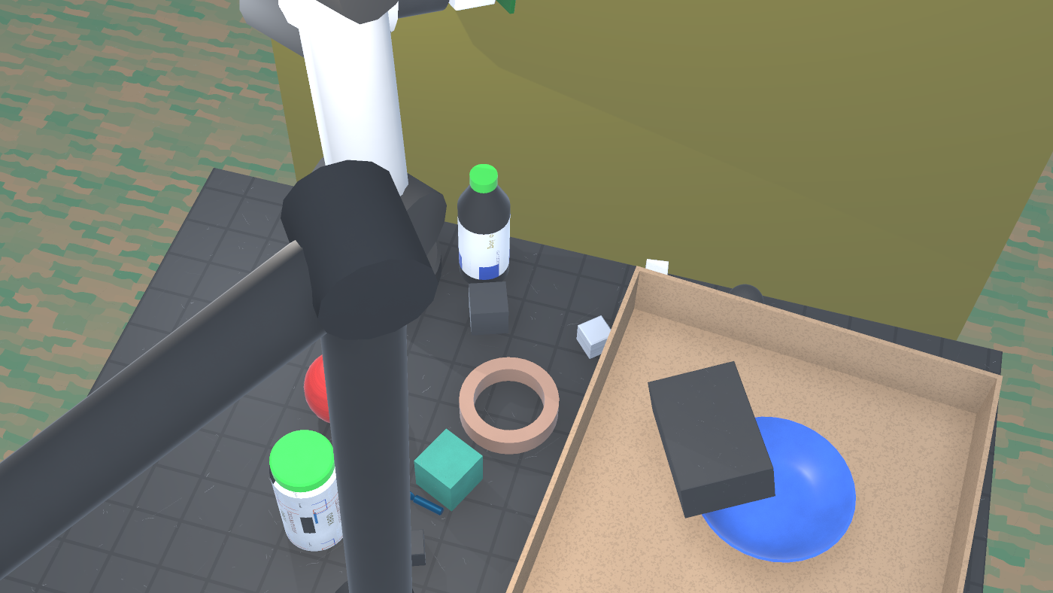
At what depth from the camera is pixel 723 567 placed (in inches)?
52.54

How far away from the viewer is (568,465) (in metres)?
1.368

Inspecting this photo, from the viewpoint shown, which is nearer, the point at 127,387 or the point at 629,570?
the point at 127,387

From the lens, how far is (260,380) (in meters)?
0.700

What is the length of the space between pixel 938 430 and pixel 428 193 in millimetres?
602

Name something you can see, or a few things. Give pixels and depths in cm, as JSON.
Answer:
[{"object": "bowl", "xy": [798, 500], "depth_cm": 137.5}, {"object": "bottle", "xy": [484, 228], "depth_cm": 144.5}]

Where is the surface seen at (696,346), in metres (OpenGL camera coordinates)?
(0.190, -0.056, -1.489)

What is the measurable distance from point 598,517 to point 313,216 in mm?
753

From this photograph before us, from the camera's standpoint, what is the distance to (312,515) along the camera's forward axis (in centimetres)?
126.9

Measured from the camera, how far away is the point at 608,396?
144.9 centimetres

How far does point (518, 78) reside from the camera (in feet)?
5.506

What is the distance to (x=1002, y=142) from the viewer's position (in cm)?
154.4

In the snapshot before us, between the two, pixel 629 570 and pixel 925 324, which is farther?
pixel 925 324

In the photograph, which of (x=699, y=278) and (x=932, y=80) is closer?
(x=932, y=80)

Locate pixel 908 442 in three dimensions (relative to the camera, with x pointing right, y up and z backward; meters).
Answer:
(0.407, -0.156, -1.423)

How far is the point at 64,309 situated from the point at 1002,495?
1.589 metres

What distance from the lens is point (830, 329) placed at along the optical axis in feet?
4.662

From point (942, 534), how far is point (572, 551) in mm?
379
